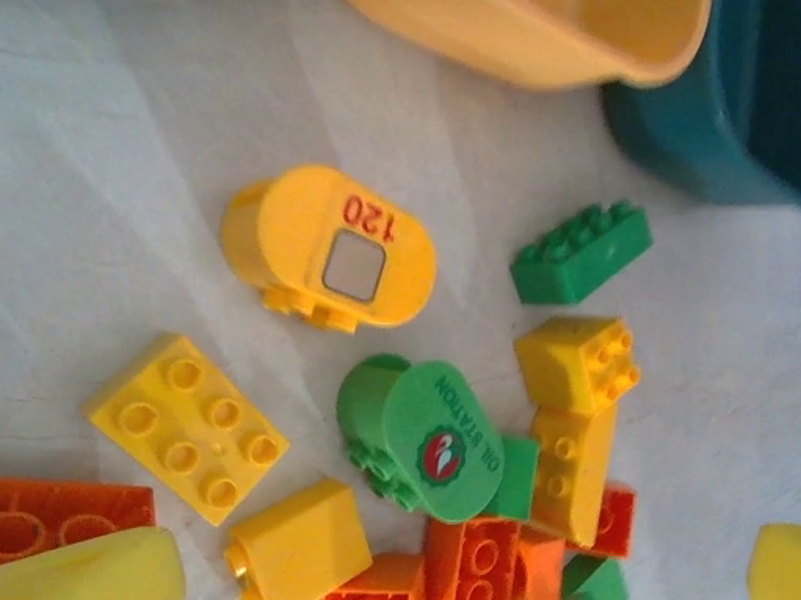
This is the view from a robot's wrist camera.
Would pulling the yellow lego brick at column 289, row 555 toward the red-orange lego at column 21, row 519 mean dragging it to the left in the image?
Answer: Yes.
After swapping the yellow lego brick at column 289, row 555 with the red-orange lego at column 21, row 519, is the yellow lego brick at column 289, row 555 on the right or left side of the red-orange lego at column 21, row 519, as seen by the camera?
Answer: Left.
